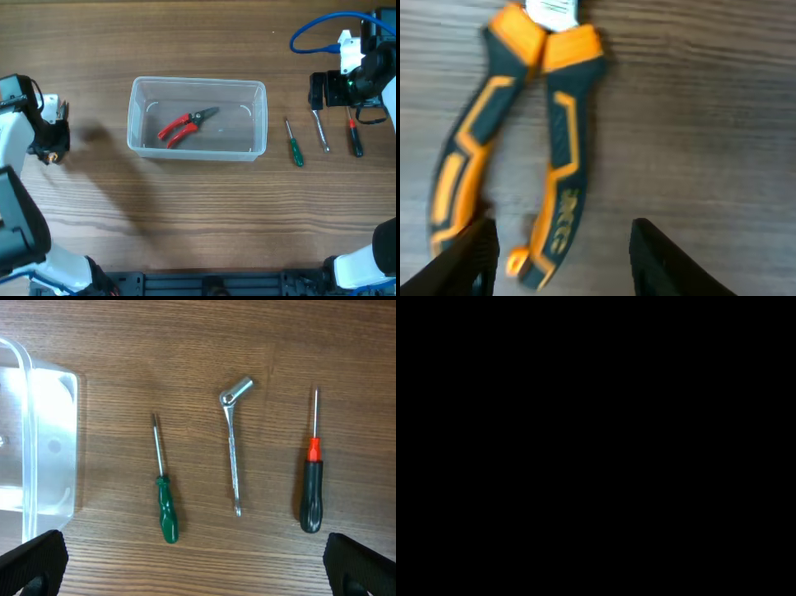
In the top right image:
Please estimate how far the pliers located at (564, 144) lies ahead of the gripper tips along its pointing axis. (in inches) 0.9 inches
